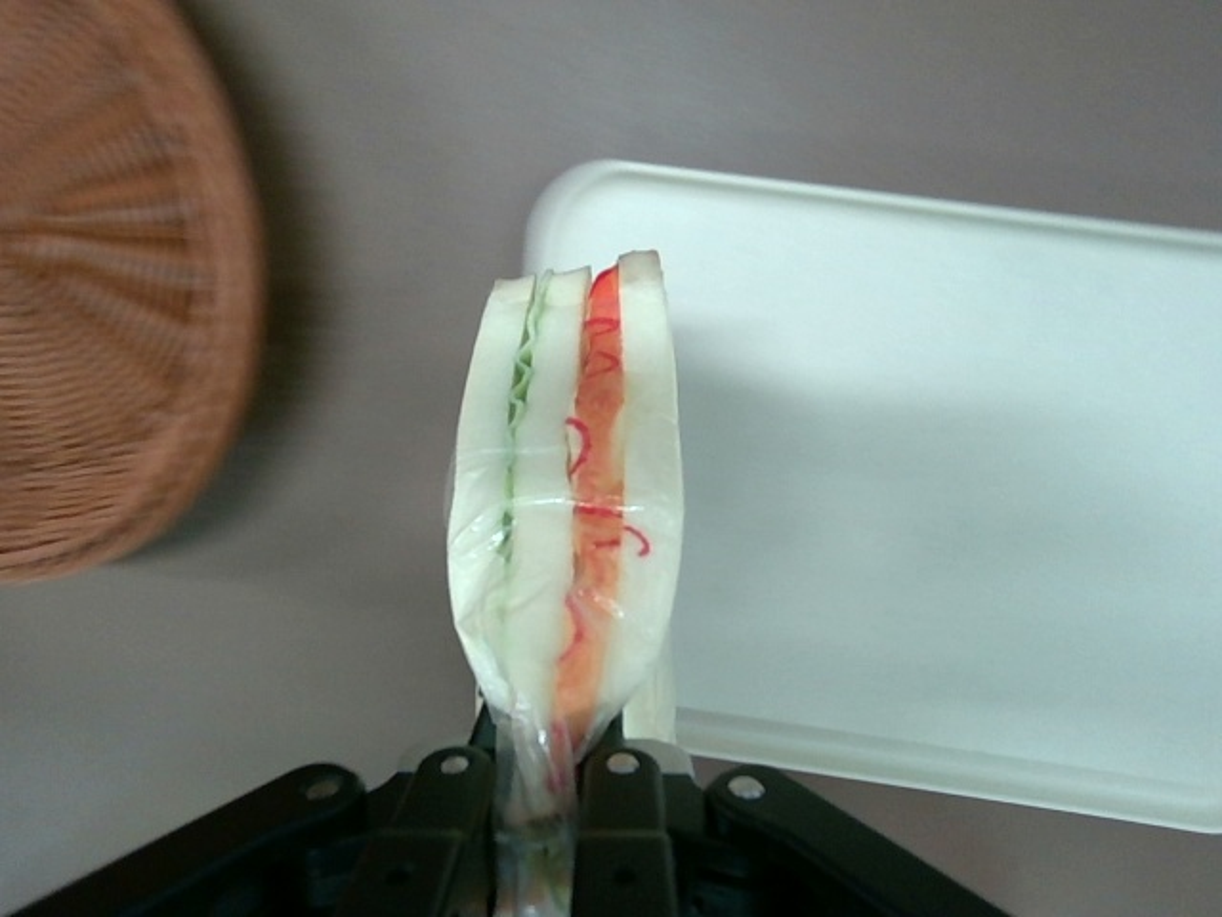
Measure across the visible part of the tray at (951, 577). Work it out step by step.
Actual size ≈ 27.1 cm
Edge pixels: (845, 774), (914, 199)
Size in the image = √((914 - 845)² + (774 - 199)²) = 579 px
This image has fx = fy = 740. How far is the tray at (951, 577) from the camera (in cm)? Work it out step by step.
Distance from the camera = focal length × actual size / size in the image = 740 × 27.1 / 579 = 34.6 cm
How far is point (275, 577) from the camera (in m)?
0.368
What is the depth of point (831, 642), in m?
0.351
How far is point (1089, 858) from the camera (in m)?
0.373
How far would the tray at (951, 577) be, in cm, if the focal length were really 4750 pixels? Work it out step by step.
Distance from the camera = focal length × actual size / size in the image = 4750 × 27.1 / 579 = 222.3 cm
